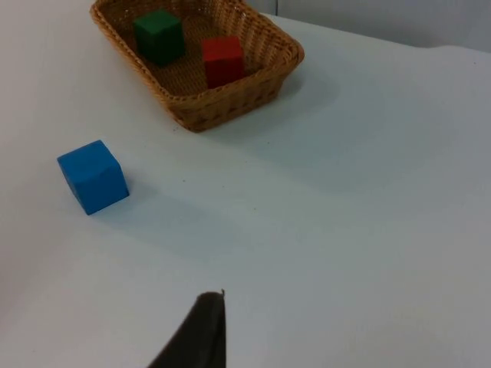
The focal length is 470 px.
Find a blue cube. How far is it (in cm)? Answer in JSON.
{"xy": [92, 176], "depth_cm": 47.3}
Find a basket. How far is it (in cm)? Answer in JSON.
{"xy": [229, 100], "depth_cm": 55.8}
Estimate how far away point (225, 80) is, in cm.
60.1
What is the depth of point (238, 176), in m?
0.534
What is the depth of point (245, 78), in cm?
54.4
